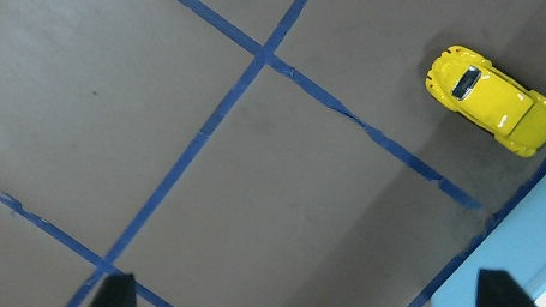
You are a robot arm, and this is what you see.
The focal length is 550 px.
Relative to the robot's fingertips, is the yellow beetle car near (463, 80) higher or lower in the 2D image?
higher

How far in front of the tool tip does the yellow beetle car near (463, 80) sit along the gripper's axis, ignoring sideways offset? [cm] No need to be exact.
26 centimeters

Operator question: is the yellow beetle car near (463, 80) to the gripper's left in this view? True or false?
false

